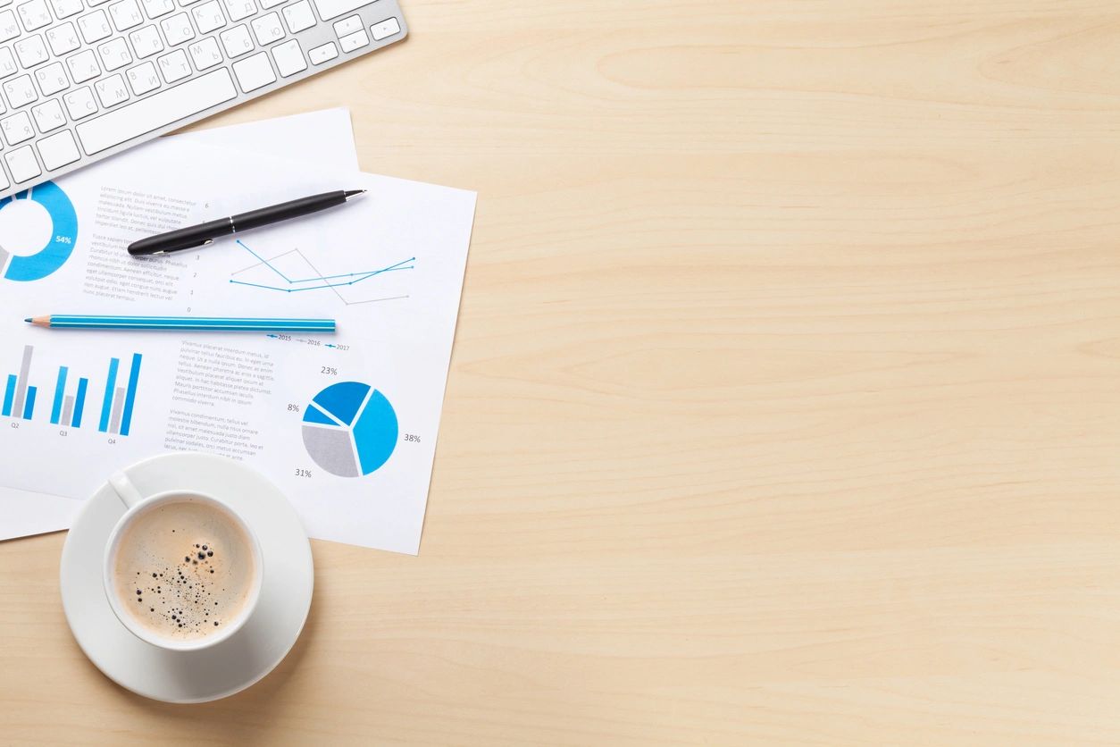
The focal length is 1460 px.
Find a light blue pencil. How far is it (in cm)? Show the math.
Position in the image: (183, 323)
Endpoints: (23, 321), (333, 325)
Apparent size = √((333 - 23)² + (325 - 321)²) = 310 px
Real size ≈ 17.6 cm
Depth = focal length · real size / apparent size = 1460 · 17.6 / 310 = 82.9 cm
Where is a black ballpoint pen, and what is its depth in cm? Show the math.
Position in the image: (238, 223)
Endpoints: (129, 252), (364, 189)
Apparent size = √((364 - 129)² + (252 - 189)²) = 243 px
Real size ≈ 13.9 cm
Depth = focal length · real size / apparent size = 1460 · 13.9 / 243 = 83.5 cm
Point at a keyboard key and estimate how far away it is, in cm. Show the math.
Position in the image: (157, 111)
Endpoints: (80, 140), (232, 80)
Apparent size = √((232 - 80)² + (140 - 80)²) = 163 px
Real size ≈ 9.2 cm
Depth = focal length · real size / apparent size = 1460 · 9.2 / 163 = 82.4 cm
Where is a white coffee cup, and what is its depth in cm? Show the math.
Position in the image: (113, 547)
Endpoints: (115, 473), (221, 641)
Apparent size = √((221 - 115)² + (641 - 473)²) = 199 px
Real size ≈ 10.6 cm
Depth = focal length · real size / apparent size = 1460 · 10.6 / 199 = 77.8 cm
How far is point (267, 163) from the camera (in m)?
0.839
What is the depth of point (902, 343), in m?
0.857
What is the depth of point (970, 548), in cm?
85.8
